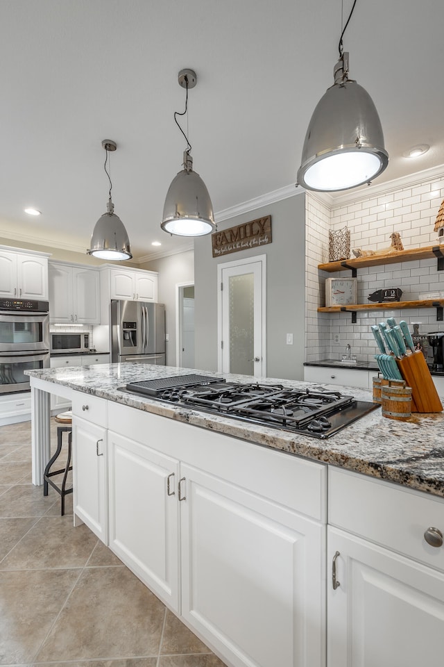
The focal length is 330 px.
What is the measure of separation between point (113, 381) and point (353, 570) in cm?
156

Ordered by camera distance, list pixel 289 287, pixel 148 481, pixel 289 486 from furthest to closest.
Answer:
pixel 289 287 > pixel 148 481 > pixel 289 486

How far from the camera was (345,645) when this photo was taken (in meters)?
0.85

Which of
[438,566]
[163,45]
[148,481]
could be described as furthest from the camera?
[163,45]

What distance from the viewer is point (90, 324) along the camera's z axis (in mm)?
5789

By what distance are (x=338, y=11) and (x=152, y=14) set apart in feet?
2.96

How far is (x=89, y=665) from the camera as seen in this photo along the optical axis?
4.11 feet

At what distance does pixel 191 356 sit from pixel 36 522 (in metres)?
3.92

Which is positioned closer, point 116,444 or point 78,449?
point 116,444

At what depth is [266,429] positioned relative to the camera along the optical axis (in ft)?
3.35

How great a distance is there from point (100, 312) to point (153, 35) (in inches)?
174

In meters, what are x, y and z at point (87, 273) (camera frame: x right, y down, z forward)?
(-2.22, -0.99, 5.49)

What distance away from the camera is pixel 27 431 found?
4.19 m

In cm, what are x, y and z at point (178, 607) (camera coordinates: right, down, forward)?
(-17, 109, 133)

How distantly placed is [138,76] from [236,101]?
0.64 m

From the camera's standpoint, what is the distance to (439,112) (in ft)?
7.70

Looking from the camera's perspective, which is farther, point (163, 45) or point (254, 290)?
point (254, 290)

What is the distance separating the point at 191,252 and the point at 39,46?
3762 millimetres

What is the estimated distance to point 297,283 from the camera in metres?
3.49

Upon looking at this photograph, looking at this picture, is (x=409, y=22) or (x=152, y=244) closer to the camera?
(x=409, y=22)

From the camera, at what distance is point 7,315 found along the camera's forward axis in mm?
4383

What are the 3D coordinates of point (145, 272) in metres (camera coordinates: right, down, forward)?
(-1.37, -1.10, 5.95)

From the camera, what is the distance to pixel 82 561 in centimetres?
183
